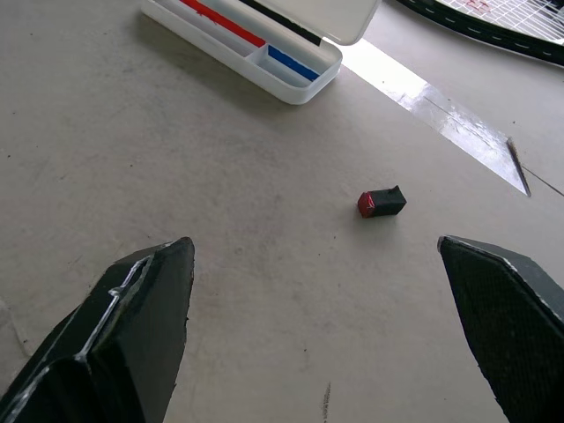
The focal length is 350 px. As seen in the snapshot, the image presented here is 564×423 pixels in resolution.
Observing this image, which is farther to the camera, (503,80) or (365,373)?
(503,80)

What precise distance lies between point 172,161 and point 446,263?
0.189 m

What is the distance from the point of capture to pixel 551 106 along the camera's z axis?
1.154 ft

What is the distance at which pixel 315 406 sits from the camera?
0.173 m

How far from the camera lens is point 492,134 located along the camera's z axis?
1.031 feet

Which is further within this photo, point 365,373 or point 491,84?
point 491,84

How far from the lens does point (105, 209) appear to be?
0.210m

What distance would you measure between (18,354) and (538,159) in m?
0.401

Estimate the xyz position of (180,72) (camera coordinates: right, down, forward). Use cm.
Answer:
(-7.9, -11.3, 28.0)

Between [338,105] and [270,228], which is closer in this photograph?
[270,228]

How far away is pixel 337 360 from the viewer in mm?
187

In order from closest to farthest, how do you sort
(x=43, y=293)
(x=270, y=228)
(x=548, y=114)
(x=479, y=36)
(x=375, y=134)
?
(x=43, y=293)
(x=270, y=228)
(x=375, y=134)
(x=548, y=114)
(x=479, y=36)

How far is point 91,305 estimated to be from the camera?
0.063 meters

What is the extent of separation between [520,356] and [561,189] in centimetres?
29.9

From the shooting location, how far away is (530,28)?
0.445 meters

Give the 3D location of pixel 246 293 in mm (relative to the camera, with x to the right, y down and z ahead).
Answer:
(-18, 46, 199)

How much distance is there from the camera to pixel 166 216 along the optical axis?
215 millimetres

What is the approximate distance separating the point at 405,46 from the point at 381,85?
0.084 meters

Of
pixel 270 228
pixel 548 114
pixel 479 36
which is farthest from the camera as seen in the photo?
pixel 479 36

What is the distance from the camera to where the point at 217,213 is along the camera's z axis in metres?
0.222

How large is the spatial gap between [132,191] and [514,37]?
47.1 cm

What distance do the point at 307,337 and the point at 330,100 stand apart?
19.8 centimetres

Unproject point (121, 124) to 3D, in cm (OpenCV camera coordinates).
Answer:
(-11.2, -6.2, 24.6)
